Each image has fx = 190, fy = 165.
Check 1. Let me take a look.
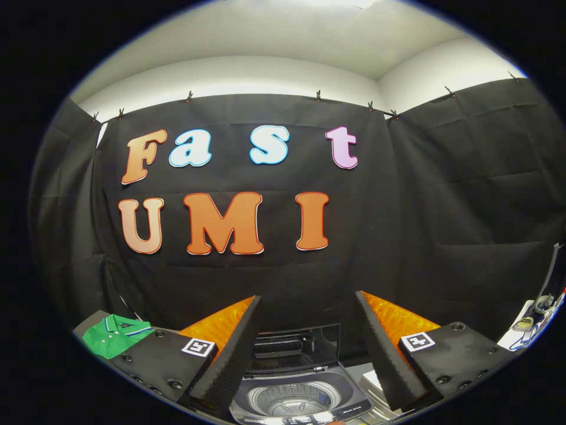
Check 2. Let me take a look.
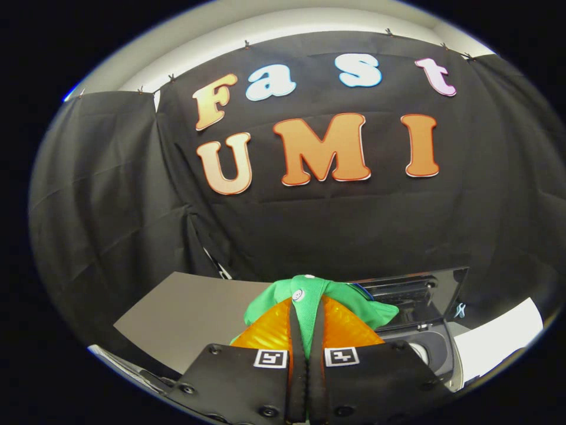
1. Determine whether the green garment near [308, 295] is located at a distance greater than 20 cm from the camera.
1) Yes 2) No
2) No
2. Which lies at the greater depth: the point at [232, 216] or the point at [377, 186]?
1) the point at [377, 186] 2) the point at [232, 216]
2) the point at [232, 216]
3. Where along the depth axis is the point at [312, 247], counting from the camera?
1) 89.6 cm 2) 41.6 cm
1) 89.6 cm
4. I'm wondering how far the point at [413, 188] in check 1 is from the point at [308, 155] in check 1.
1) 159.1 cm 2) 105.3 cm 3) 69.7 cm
3) 69.7 cm
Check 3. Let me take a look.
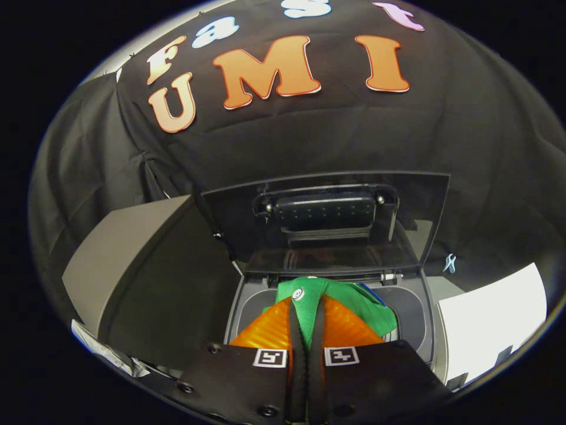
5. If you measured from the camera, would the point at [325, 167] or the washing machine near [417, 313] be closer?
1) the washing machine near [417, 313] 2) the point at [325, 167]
1) the washing machine near [417, 313]
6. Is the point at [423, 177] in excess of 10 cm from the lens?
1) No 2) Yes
2) Yes
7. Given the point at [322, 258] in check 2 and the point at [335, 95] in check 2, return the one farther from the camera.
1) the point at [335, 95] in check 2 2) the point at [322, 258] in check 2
2) the point at [322, 258] in check 2
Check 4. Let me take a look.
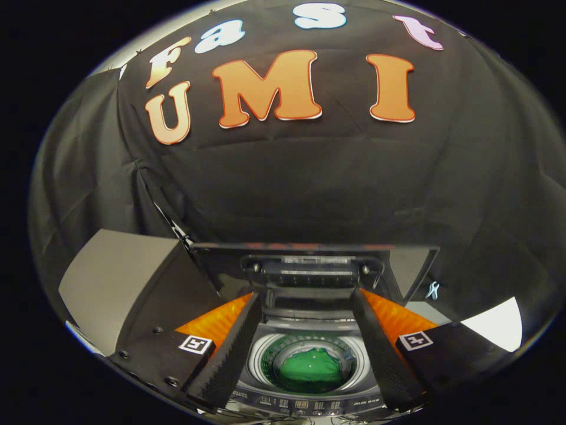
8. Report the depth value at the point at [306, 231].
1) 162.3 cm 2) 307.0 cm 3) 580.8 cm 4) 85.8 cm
4) 85.8 cm
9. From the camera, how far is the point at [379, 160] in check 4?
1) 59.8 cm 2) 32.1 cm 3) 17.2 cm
1) 59.8 cm
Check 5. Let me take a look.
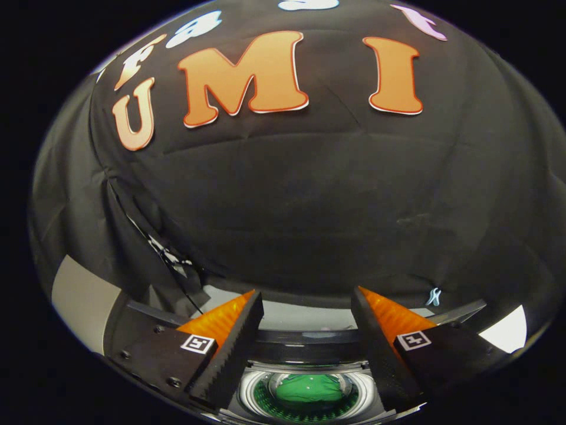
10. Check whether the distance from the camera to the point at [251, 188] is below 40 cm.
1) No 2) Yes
1) No
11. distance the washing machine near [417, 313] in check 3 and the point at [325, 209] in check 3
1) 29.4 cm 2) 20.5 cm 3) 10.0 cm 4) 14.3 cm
1) 29.4 cm
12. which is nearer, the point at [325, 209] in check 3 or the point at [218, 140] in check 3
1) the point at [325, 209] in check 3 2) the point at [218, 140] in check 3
1) the point at [325, 209] in check 3
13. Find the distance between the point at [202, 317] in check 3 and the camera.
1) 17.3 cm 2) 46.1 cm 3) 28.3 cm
3) 28.3 cm
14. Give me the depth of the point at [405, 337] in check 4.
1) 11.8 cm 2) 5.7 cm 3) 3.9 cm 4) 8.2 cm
2) 5.7 cm
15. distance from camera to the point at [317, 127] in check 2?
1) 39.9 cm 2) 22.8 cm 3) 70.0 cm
3) 70.0 cm
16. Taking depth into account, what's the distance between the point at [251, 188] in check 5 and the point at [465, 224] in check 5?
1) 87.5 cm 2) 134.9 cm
1) 87.5 cm
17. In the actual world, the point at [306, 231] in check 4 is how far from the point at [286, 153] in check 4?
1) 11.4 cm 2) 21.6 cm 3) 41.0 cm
3) 41.0 cm
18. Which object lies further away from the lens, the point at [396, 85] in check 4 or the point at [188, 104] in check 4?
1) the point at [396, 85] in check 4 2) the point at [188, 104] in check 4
2) the point at [188, 104] in check 4
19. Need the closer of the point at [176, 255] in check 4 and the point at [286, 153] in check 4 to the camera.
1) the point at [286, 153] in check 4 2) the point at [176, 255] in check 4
2) the point at [176, 255] in check 4
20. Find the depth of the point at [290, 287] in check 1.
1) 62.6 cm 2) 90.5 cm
2) 90.5 cm
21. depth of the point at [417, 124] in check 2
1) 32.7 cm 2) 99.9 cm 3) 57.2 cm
3) 57.2 cm
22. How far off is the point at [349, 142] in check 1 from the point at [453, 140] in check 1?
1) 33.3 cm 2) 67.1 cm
2) 67.1 cm
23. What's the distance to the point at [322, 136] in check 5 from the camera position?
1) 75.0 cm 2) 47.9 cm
2) 47.9 cm
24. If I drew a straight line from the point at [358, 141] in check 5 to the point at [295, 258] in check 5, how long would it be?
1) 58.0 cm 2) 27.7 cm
1) 58.0 cm
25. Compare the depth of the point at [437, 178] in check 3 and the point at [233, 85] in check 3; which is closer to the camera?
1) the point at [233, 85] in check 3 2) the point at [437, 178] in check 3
2) the point at [437, 178] in check 3
